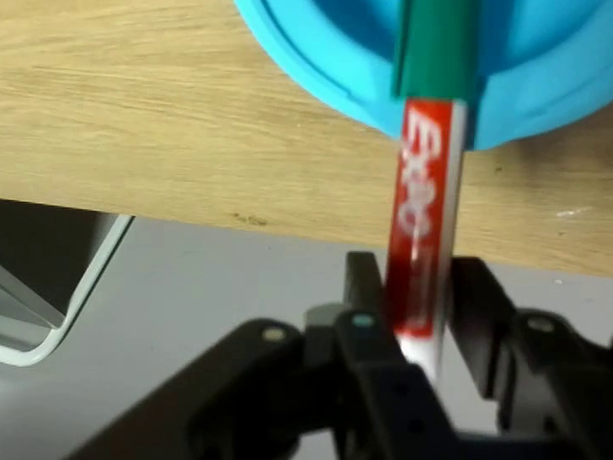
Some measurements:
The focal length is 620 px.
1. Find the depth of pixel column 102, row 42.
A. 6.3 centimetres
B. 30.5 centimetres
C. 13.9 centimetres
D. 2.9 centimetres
B. 30.5 centimetres
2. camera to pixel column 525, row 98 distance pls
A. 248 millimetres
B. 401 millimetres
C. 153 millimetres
C. 153 millimetres
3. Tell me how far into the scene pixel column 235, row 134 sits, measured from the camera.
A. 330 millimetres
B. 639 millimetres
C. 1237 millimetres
A. 330 millimetres
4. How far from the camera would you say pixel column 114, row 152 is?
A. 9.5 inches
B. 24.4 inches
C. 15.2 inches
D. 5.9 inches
C. 15.2 inches
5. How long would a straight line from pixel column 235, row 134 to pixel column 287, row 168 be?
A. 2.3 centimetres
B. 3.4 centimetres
B. 3.4 centimetres
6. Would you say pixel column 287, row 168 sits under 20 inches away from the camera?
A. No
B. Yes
B. Yes
